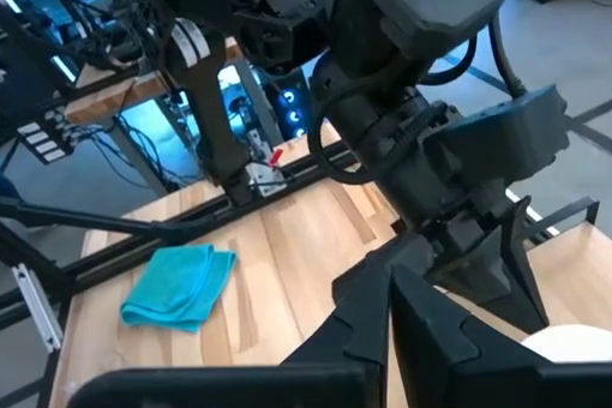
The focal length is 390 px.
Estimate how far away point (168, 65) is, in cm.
43.4
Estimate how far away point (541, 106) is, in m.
0.185
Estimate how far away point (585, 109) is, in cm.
207.1
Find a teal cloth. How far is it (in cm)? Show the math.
Location: (175, 293)
Endpoints: (157, 325), (199, 246)
Size in the image = sqrt((199 - 157)**2 + (325 - 246)**2) = 89 px
Actual size ~ 14.7 cm
Distance = focal length * actual size / size in the image = 390 * 14.7 / 89 = 64.4 cm
